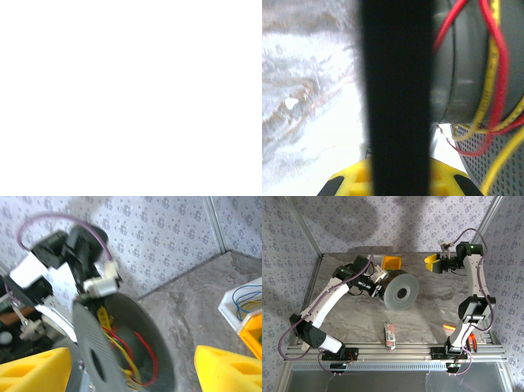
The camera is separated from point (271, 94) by 0.282 m.
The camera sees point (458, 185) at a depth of 0.056 m.
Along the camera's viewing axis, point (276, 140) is 0.274 m out.
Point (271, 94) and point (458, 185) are 0.333 m apart.
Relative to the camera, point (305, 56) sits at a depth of 0.316 m.
